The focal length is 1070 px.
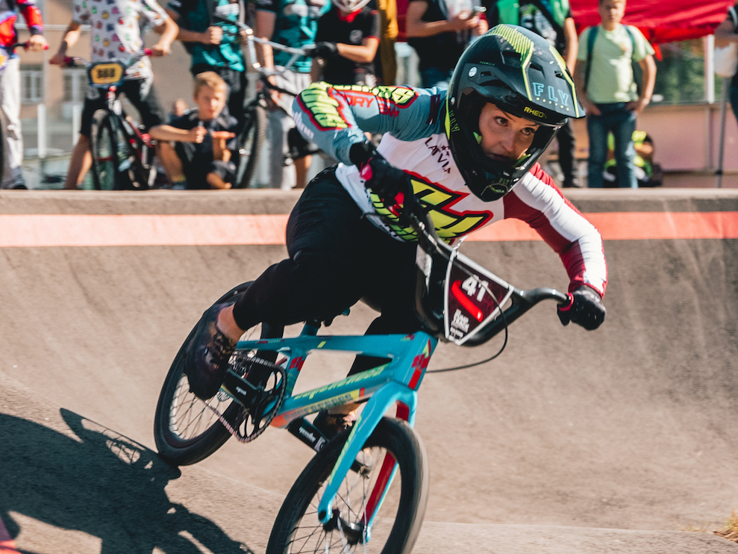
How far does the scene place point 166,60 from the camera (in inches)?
2262

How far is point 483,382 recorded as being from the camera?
6647 millimetres

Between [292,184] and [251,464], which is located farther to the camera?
[292,184]

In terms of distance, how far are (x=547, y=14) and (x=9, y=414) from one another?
19.3 ft

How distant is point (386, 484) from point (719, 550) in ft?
5.79

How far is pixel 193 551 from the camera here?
4153mm

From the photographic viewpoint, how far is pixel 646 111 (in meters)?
17.9

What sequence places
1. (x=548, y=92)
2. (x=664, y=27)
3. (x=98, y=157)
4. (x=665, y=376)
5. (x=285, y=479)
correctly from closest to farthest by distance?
(x=548, y=92) → (x=285, y=479) → (x=665, y=376) → (x=98, y=157) → (x=664, y=27)

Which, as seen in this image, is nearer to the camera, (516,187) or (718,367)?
(516,187)

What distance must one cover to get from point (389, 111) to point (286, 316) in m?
0.87

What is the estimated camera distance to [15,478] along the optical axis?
4317 millimetres

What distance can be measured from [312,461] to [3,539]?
1.16 meters

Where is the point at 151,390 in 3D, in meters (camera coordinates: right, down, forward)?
(-1.22, 0.64, 6.10)

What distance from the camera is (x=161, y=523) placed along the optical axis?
430 centimetres

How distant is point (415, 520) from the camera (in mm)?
3311

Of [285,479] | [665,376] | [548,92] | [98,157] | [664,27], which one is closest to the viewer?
[548,92]

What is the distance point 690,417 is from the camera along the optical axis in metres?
6.49

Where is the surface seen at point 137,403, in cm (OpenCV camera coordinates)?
(-126, 69, 593)

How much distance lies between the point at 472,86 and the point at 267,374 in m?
1.46

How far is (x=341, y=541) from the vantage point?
367 centimetres

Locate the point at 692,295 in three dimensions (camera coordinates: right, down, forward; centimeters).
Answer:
(229, 13, 744)

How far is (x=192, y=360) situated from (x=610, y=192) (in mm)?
4509

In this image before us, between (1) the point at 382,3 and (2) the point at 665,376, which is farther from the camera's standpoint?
(1) the point at 382,3
